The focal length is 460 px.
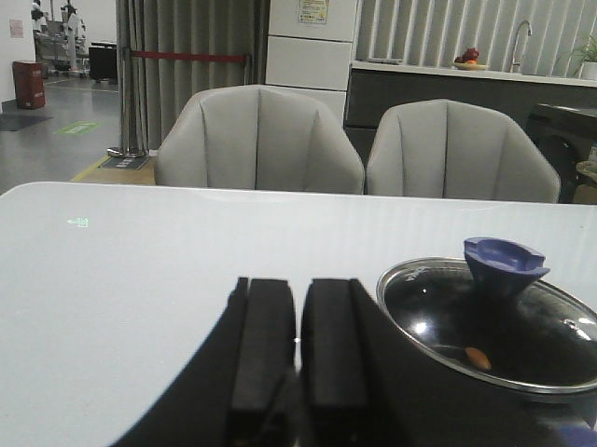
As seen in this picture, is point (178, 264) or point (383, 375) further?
point (178, 264)

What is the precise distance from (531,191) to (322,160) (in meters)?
0.53

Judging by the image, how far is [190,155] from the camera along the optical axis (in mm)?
1060

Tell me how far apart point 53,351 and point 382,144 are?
897 mm

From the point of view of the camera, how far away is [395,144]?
45.76 inches

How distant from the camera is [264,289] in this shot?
0.11 metres

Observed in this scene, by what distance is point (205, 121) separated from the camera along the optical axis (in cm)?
110.0

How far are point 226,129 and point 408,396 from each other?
1093 millimetres

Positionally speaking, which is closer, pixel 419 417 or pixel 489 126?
pixel 419 417

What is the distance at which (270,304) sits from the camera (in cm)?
10.1

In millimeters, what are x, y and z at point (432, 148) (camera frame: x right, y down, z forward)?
(353, -144, 1214)

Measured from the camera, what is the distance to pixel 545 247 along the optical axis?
0.73 meters

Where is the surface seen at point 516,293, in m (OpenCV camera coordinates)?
(0.154, 0.065, 0.328)

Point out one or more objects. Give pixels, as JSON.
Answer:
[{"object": "lid", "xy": [438, 308]}]

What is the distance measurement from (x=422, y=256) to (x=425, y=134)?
629 mm

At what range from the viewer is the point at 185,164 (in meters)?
1.05

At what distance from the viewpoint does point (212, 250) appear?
621 millimetres

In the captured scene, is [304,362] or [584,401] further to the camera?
[584,401]
